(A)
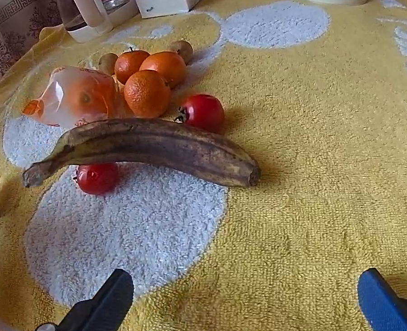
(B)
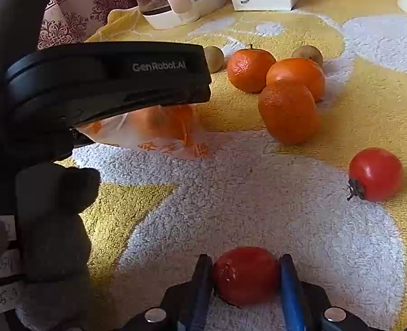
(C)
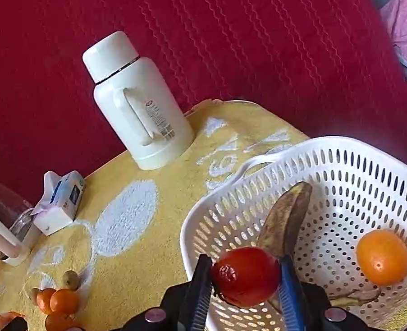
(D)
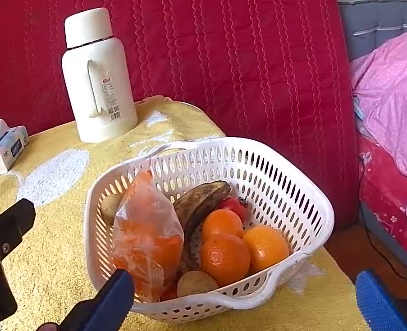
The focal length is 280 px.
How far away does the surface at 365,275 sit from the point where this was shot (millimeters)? 88mm
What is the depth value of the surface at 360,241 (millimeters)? 1037mm
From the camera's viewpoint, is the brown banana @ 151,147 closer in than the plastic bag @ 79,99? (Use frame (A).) yes
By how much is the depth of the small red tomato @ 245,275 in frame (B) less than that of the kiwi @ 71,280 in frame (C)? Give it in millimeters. 222mm
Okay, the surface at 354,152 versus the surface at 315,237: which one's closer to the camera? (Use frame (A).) the surface at 315,237
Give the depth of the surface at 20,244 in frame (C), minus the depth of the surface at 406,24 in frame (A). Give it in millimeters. 208mm
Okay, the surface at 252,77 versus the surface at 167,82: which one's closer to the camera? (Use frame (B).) the surface at 167,82
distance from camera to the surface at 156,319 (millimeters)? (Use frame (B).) 75mm
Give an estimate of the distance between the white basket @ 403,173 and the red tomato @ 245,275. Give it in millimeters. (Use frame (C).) 134mm
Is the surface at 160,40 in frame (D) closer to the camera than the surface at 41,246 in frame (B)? no
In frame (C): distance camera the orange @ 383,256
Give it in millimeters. 149mm
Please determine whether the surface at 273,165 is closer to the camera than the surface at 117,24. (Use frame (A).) yes
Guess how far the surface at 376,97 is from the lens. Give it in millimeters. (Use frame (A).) 181mm
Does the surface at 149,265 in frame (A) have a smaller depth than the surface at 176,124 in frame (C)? yes
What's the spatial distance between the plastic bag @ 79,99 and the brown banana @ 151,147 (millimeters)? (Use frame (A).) 93mm
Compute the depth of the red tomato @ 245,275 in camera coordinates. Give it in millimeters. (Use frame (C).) 110mm
